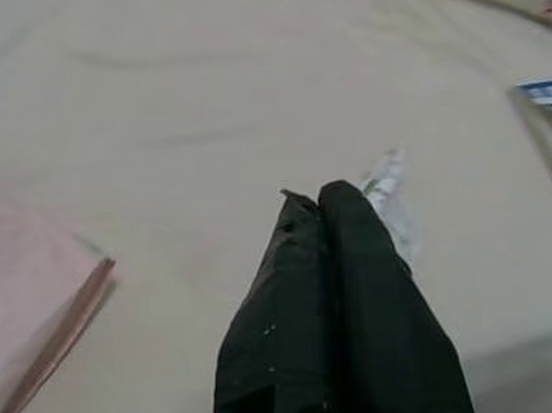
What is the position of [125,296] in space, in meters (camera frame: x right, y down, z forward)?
(-0.115, 0.068, 0.449)

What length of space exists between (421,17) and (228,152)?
268mm

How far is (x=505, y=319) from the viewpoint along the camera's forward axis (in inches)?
17.33

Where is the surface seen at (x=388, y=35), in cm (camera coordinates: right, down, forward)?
(11.9, -18.0, 60.3)

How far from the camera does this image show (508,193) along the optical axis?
492mm

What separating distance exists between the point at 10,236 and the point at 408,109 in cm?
36.0

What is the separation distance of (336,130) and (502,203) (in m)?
0.15

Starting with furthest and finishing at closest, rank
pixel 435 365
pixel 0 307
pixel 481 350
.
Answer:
pixel 481 350 → pixel 0 307 → pixel 435 365

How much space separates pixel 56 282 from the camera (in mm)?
376

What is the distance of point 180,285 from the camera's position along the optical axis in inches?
17.86

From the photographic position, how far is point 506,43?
1.929 ft

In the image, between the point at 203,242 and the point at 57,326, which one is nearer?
the point at 57,326

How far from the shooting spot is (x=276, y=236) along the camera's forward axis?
0.09 metres

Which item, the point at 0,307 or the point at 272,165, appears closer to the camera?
the point at 0,307

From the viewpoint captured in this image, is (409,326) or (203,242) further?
(203,242)

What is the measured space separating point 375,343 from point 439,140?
1.582 ft

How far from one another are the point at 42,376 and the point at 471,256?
1.079 ft

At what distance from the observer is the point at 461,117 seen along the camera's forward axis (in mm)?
538

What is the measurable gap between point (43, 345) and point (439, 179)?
1.092ft

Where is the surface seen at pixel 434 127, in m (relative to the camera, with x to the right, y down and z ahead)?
(0.144, -0.072, 0.531)

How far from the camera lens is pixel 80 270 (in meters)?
0.38

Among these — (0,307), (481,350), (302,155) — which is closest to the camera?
(0,307)

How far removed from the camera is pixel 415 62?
58.0cm
